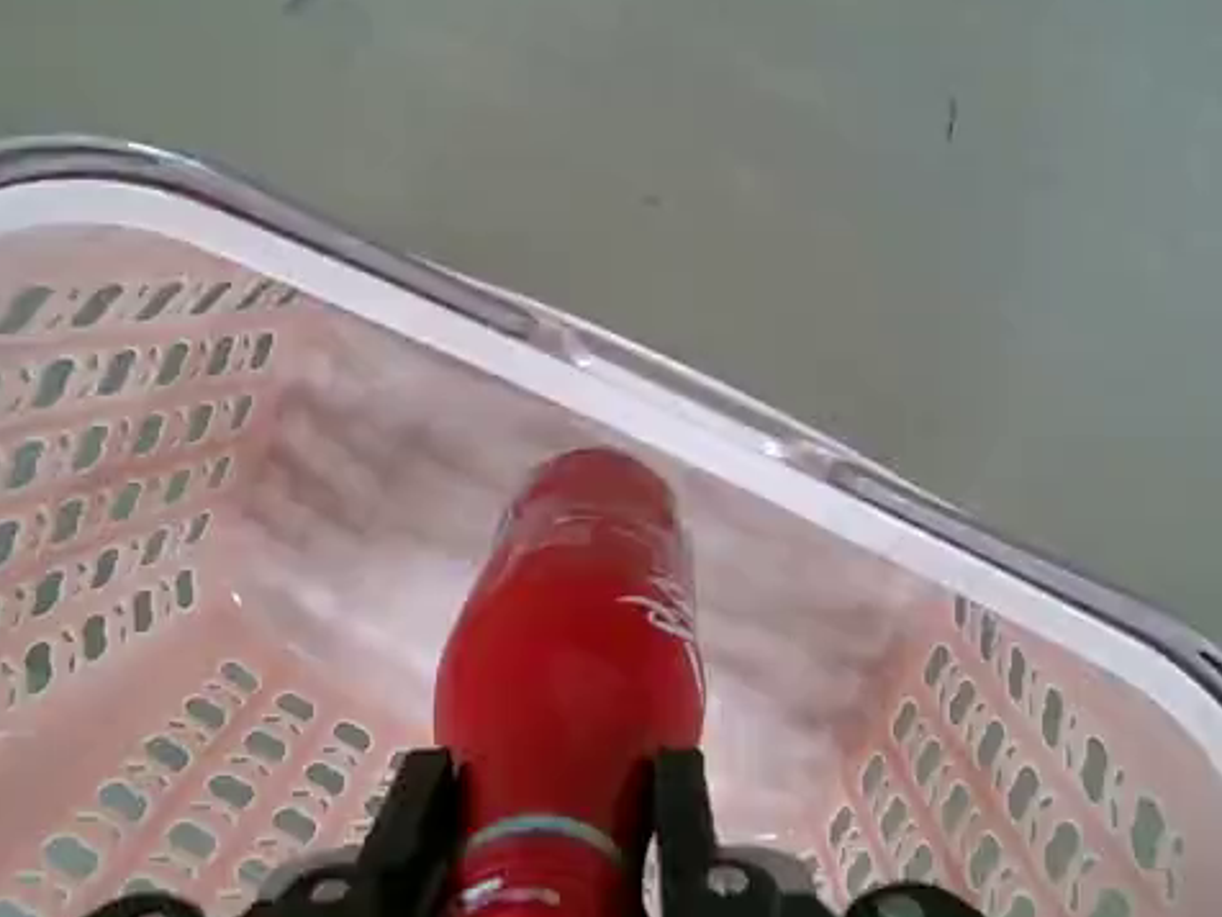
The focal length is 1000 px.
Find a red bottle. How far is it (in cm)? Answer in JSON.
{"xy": [563, 669], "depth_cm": 15.6}
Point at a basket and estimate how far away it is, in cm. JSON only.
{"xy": [24, 463], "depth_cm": 23.1}
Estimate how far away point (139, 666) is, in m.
0.314
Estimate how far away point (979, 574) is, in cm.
16.3
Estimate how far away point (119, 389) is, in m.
0.255
